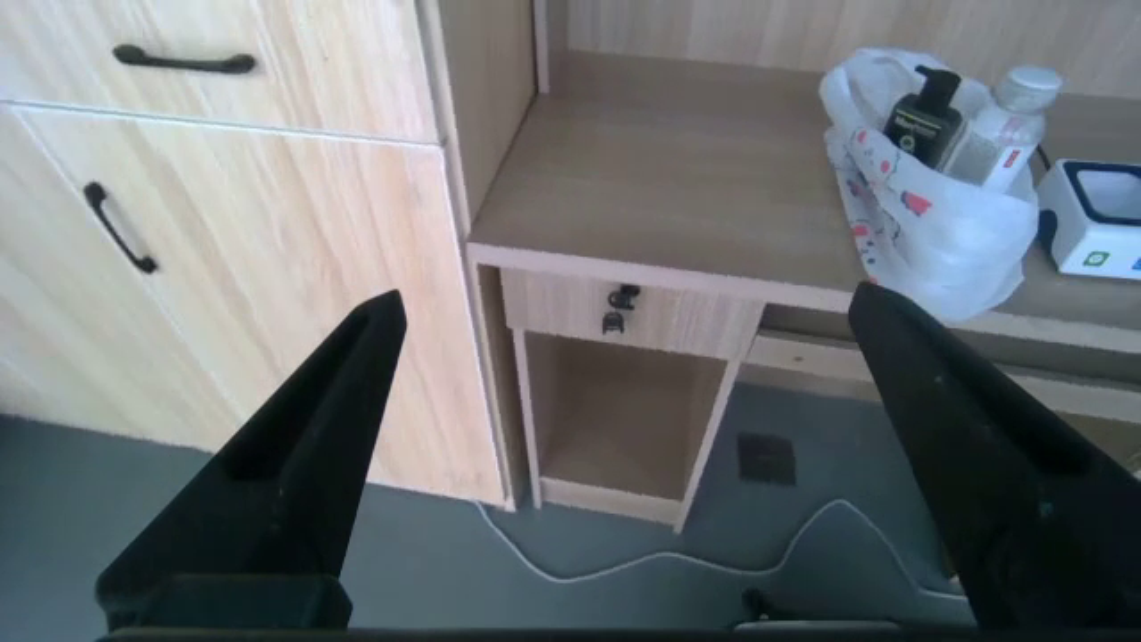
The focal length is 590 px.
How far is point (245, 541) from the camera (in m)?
0.07
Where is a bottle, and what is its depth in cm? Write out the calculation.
Position in the image: (1004, 134)
Opposite edges: (981, 109), (1036, 145)
Apparent size = √((1036 − 981)² + (145 − 109)²) = 66 px
Physical size ≈ 4.7 cm
Depth = focal length × physical size / apparent size = 590 × 4.7 / 66 = 42.0 cm
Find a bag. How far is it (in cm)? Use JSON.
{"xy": [945, 232], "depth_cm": 43.5}
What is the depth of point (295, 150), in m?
0.50
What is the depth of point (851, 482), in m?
1.04
